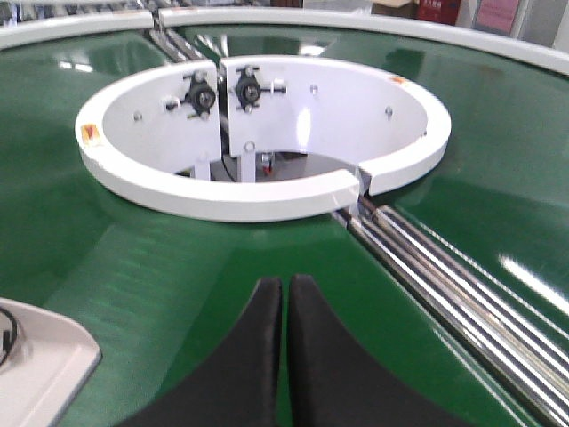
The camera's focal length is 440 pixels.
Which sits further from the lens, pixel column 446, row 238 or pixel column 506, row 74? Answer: pixel column 506, row 74
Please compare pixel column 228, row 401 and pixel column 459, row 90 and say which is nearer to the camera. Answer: pixel column 228, row 401
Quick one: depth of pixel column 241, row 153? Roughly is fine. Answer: approx. 1.12 m
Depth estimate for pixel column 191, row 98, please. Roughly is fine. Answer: approx. 0.95 m
